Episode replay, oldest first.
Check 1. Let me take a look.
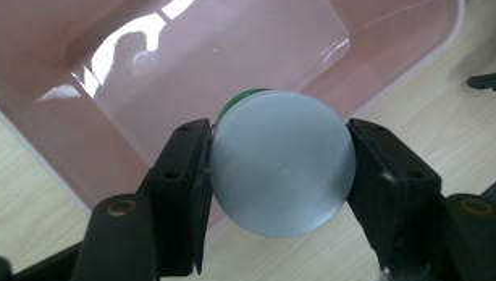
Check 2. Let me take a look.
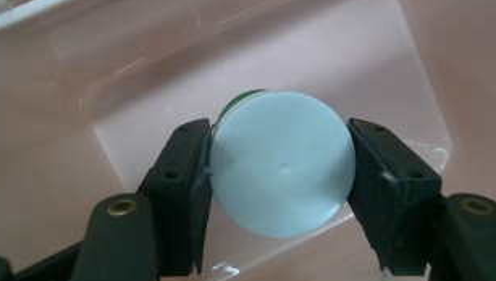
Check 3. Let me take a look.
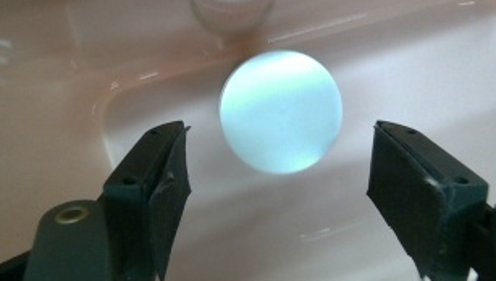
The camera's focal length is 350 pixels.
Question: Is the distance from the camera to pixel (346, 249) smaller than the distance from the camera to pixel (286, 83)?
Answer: nope

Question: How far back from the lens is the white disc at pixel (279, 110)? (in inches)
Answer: 4.4 in from the camera.

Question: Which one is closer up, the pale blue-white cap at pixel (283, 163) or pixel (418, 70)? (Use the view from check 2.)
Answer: Looks like the pale blue-white cap at pixel (283, 163).

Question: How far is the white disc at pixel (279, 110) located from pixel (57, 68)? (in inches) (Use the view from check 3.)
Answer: I'd say 4.2 in.

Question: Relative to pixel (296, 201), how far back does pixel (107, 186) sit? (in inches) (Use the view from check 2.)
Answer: That's about 4.1 in.

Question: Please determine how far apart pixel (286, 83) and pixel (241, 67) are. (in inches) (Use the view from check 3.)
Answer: Around 0.6 in.

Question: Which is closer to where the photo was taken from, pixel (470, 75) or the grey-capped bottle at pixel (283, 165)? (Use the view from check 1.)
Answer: The grey-capped bottle at pixel (283, 165), I think.

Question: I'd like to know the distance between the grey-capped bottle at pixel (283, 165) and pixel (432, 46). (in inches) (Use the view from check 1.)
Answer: That's roughly 5.8 in.

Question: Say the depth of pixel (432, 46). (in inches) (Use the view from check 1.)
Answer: Depth: 7.4 in.

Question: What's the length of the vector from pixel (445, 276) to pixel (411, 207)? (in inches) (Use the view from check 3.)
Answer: Roughly 0.6 in in a straight line.

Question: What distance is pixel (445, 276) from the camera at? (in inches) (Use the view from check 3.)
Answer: 3.0 in or so.

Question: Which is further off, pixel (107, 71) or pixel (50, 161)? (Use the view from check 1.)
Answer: Pixel (107, 71) is the farther one.

